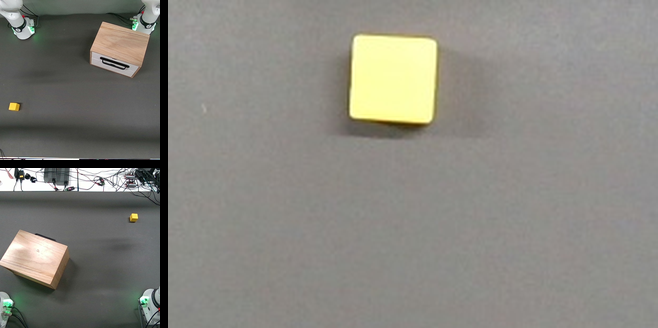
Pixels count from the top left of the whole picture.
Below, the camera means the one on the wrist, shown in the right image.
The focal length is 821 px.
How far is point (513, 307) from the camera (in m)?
0.558
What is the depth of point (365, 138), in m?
0.548
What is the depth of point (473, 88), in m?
0.540
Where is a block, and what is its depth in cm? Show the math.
Location: (395, 79)
Opposite edges: (392, 121), (395, 36)
Apparent size = √((395 − 392)² + (121 − 36)²) = 85 px
True size ≈ 5.0 cm
Distance from the camera = focal length × true size / apparent size = 821 × 5.0 / 85 = 48.3 cm
